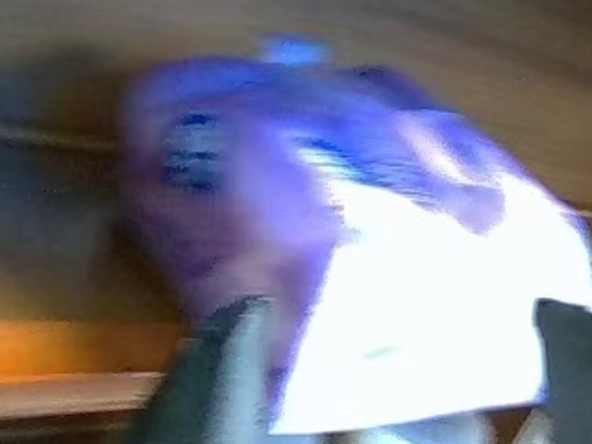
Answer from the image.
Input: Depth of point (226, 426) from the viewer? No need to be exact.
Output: It's about 9 centimeters away.
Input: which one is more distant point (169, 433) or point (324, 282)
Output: Point (324, 282).
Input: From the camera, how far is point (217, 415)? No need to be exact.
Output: Point (217, 415) sits about 9 centimeters away.
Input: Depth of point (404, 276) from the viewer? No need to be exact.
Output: Point (404, 276) sits about 18 centimeters away.
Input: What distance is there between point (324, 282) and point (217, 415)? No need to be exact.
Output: About 9 centimeters.
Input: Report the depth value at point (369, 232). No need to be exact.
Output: Estimated at 17 centimeters.
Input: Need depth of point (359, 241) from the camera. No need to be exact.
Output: I'd estimate 17 centimeters.
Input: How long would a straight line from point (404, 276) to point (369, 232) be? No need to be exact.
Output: Best guess: 2 centimeters.
